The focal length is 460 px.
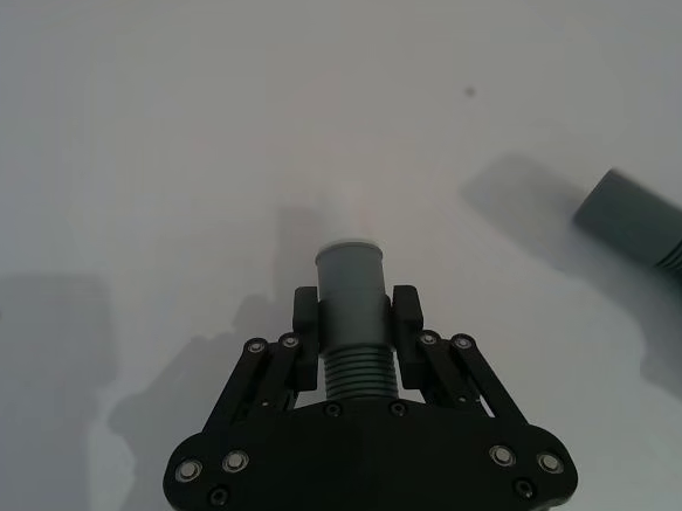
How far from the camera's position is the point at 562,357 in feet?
0.561

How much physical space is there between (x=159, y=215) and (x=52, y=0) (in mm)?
112

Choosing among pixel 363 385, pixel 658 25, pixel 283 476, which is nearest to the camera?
pixel 283 476

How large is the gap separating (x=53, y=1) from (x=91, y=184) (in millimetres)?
91

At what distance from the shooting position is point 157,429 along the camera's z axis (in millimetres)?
146

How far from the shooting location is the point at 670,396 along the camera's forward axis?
0.174m

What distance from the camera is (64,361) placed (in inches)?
5.69

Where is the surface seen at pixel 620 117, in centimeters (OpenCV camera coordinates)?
(13.6, -6.7, 22.2)

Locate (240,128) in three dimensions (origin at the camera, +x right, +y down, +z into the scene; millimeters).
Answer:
(-40, -50, 181)

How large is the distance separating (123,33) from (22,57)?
39 mm

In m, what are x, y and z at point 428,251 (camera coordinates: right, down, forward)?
(0.033, -0.001, 0.176)

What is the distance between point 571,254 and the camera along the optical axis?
0.618 feet

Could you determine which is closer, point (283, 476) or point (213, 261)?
point (283, 476)

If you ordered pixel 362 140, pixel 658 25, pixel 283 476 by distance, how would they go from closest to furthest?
pixel 283 476 → pixel 362 140 → pixel 658 25

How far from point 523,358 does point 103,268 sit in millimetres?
151

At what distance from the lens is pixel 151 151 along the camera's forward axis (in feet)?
0.562

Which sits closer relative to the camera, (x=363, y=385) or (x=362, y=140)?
(x=363, y=385)

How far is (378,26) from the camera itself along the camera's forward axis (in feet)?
0.706

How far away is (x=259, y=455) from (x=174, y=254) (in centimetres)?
8.5

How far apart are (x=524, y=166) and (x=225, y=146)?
0.127 metres

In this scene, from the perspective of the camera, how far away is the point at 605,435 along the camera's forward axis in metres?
0.164

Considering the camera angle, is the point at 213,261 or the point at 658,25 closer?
the point at 213,261

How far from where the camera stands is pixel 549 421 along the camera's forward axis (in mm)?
161
